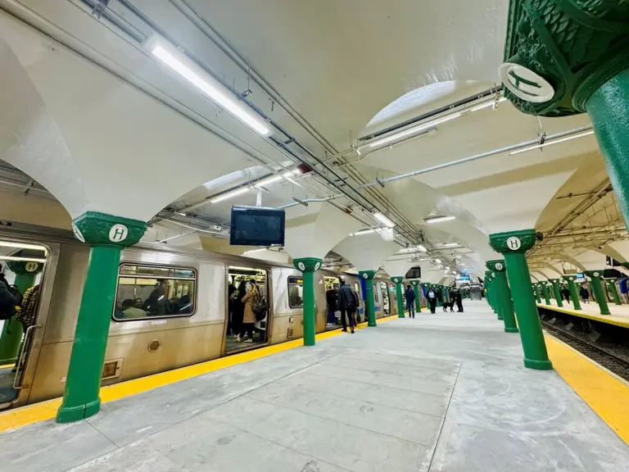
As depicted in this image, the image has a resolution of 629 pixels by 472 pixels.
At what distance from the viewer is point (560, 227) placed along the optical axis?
9195 mm

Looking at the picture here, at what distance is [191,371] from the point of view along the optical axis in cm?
417

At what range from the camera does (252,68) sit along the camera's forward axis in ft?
8.84

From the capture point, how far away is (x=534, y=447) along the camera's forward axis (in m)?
1.89

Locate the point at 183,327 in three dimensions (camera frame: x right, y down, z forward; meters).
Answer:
(-2.34, 1.63, 4.48)

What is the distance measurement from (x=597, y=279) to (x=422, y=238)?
10903mm

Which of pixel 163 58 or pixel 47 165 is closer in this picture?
pixel 163 58

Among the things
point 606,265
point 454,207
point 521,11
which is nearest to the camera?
point 521,11

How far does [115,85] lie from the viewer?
2691mm

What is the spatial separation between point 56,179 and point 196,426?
10.7 ft

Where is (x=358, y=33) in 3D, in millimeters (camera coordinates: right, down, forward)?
(425, -1967, 2441)

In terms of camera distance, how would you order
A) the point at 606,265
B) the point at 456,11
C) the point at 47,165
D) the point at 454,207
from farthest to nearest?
the point at 606,265, the point at 454,207, the point at 47,165, the point at 456,11

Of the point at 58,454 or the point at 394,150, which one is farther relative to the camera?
the point at 394,150

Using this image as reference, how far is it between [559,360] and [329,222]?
16.7 ft

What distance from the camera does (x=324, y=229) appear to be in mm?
6824

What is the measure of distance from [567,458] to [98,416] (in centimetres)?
423

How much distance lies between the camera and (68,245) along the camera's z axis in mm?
3459

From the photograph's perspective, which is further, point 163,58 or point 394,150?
point 394,150

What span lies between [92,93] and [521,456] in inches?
196

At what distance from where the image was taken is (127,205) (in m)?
3.26

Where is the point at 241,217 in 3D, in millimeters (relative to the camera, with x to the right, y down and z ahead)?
(-1424, -358, 4887)

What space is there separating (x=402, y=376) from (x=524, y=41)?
12.7 ft

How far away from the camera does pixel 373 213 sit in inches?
238
